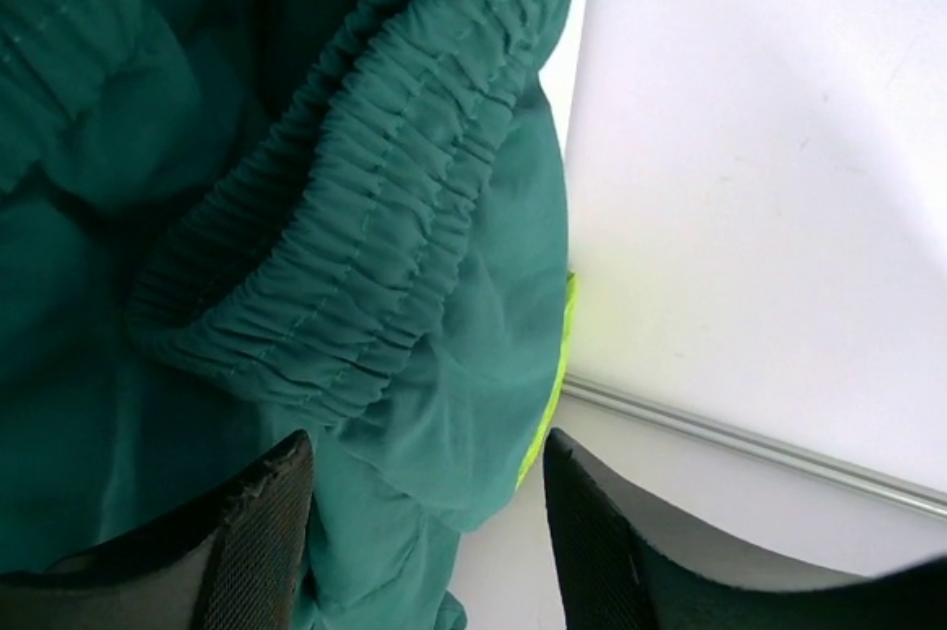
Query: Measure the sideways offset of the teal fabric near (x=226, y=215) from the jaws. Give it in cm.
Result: left: 4.1
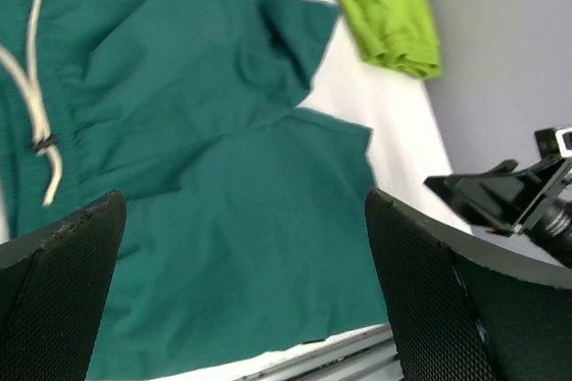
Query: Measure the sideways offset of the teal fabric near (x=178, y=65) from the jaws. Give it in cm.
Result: left: 7.4
